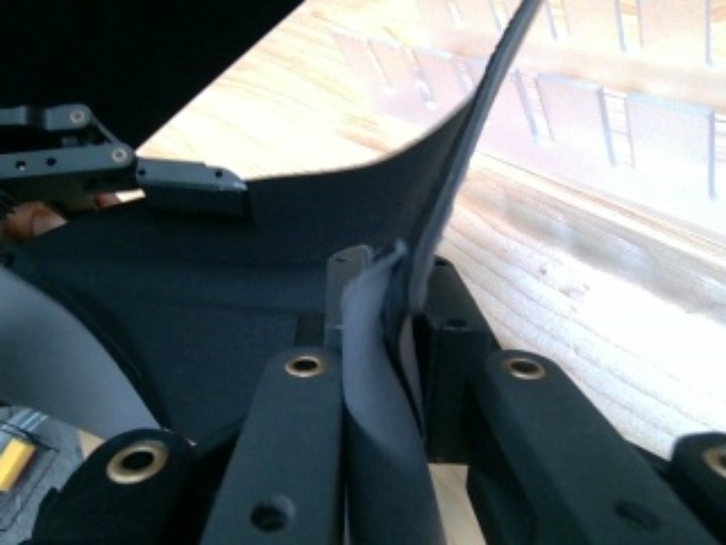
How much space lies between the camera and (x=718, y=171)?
0.584ft

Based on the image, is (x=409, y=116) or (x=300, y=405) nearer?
(x=300, y=405)

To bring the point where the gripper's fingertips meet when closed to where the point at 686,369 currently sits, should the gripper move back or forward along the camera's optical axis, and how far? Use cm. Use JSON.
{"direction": "forward", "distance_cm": 7.1}

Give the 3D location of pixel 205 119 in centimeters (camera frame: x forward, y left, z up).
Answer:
(46.1, 15.1, 14.7)

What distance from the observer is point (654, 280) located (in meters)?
0.205

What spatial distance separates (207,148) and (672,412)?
1.263 feet

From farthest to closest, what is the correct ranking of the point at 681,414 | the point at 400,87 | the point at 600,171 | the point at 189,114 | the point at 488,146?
the point at 189,114, the point at 400,87, the point at 488,146, the point at 600,171, the point at 681,414

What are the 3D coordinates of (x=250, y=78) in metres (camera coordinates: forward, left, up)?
(0.467, 0.109, 0.187)

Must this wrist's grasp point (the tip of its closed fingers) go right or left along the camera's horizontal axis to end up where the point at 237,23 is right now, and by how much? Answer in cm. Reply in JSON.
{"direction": "left", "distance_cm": 17.6}

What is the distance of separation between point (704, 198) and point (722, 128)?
3.5cm

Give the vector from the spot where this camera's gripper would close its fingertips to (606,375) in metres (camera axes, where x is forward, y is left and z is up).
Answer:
(0.081, -0.090, -0.036)

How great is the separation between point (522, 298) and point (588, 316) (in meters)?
0.028

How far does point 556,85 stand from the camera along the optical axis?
20.2 cm

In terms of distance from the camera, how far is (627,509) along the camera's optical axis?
50 millimetres

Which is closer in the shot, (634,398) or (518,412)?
(518,412)

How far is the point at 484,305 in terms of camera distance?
22.9 centimetres

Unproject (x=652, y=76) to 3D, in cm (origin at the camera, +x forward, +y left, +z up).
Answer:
(26.0, -15.1, 10.3)

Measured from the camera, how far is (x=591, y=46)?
278mm

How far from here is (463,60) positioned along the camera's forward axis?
0.777 ft

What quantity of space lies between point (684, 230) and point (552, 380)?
0.586 feet

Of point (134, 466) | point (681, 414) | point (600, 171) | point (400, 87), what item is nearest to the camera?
point (134, 466)

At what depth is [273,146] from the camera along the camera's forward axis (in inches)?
15.00

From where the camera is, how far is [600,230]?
0.227m

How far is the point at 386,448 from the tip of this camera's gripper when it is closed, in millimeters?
49

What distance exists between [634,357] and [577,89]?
4.21 inches

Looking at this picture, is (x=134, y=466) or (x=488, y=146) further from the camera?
(x=488, y=146)
